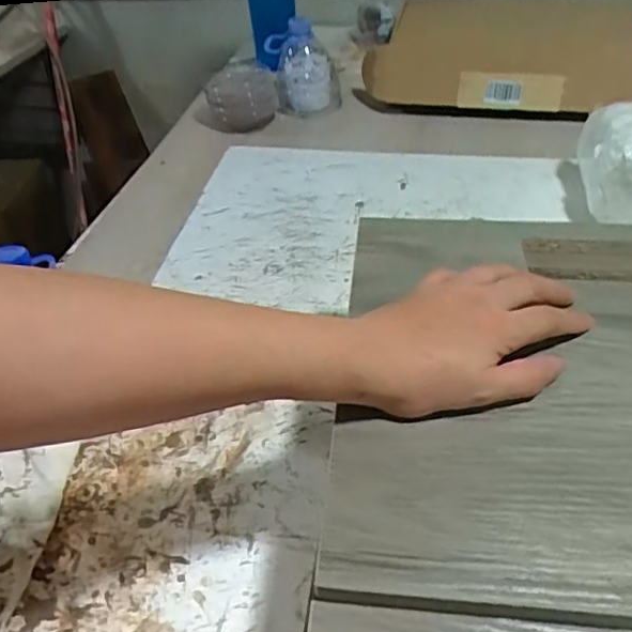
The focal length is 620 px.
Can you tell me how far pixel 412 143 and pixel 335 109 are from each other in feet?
0.452

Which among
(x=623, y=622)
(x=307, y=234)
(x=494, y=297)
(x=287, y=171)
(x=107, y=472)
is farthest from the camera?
(x=287, y=171)

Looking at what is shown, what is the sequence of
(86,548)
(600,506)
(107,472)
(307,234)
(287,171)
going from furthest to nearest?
(287,171), (307,234), (107,472), (86,548), (600,506)

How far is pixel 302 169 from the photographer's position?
2.595 ft

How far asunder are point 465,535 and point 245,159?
0.629m

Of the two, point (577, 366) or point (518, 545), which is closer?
point (518, 545)

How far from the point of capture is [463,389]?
317 mm

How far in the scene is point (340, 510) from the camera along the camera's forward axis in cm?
28.8

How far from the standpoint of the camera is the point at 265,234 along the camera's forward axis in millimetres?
694

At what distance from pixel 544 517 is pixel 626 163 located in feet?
1.461

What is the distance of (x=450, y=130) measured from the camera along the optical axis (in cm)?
85.6

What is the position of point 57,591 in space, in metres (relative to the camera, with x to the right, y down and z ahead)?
(-0.166, 0.177, 0.399)

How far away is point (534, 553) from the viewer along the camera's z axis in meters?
0.271

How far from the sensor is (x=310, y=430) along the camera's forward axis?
48.6cm

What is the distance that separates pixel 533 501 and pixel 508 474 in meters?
0.016

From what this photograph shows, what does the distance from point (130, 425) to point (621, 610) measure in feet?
0.728

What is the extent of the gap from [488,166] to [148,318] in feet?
2.025

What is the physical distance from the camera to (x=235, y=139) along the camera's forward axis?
0.924m

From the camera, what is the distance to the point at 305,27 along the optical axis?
0.825m

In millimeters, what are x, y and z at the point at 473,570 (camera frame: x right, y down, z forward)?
(68, 110, 268)

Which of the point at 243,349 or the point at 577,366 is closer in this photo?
the point at 243,349

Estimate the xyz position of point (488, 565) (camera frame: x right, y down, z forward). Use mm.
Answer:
(75, 108, 269)

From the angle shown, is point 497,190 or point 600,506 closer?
point 600,506
